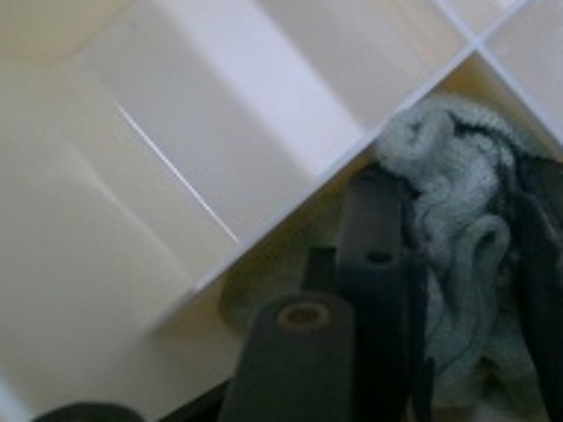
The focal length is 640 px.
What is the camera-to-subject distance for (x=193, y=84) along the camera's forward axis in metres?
0.143

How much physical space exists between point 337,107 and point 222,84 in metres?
0.025

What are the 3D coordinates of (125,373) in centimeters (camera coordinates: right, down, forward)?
(-2.0, 2.1, 9.2)

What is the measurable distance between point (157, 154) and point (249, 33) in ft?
0.108

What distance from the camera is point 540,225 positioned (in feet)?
0.264

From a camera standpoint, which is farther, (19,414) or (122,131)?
(122,131)

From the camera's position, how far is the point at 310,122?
0.460 feet

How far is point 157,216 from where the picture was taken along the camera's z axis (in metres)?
0.144

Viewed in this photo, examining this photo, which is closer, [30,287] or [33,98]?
[30,287]

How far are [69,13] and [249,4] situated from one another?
3.5 centimetres

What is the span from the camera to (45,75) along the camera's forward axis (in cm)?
14.2

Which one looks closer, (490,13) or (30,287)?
(30,287)

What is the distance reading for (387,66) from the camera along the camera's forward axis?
0.446ft

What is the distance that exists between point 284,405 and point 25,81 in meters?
0.098

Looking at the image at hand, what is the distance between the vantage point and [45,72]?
0.142 m

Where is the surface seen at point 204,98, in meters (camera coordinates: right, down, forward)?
(-0.016, -0.024, 0.143)

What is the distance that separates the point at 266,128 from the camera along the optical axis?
5.58 inches

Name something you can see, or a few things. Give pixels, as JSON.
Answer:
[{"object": "pale grey-green cloth", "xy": [455, 181]}]
